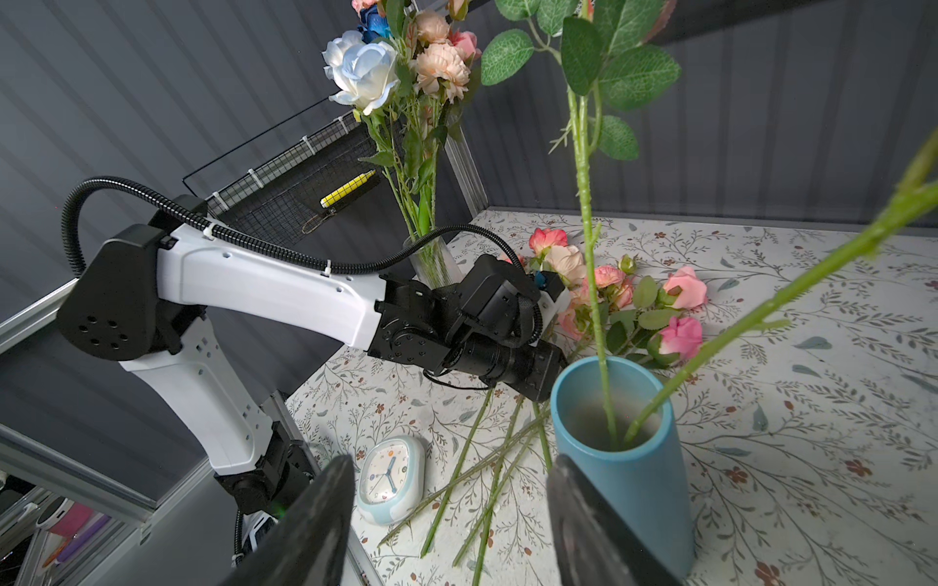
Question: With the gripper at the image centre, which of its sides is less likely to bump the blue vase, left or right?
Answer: left

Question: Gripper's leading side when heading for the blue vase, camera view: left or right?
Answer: right

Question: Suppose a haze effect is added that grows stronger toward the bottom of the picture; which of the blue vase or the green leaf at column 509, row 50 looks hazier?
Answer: the blue vase

